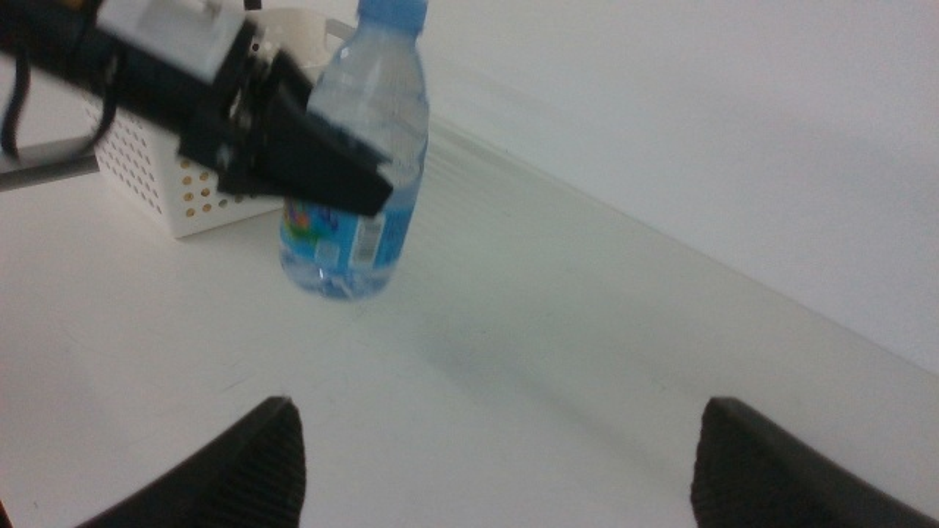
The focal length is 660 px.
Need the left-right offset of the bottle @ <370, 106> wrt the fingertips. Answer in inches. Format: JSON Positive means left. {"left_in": 2.1}
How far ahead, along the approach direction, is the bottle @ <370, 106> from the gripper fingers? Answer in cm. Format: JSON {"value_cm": 21.3}
